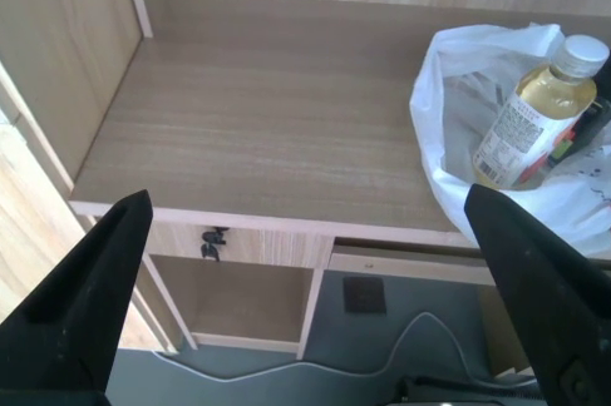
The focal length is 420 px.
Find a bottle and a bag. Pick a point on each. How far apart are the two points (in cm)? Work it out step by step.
Bottle: pixel (553, 94), depth ≈ 38.3 cm
Bag: pixel (482, 57), depth ≈ 52.3 cm
Offset across the image ≈ 9.1 cm
Depth offset = 52.3 − 38.3 = 14.0 cm
Straight-line distance = √(offset across the image² + depth offset²) = √(9.1² + 14.0²) = 16.7 cm
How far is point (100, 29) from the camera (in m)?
0.518
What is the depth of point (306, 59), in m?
0.623
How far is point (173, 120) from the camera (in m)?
0.542
